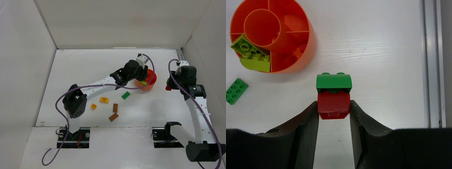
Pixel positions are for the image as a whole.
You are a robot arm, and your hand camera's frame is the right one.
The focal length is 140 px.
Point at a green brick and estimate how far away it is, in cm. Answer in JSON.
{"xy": [333, 82], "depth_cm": 12.6}
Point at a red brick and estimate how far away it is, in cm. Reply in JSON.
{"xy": [333, 107], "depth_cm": 13.2}
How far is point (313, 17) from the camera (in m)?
0.342
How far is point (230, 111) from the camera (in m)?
0.357
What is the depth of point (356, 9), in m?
0.340
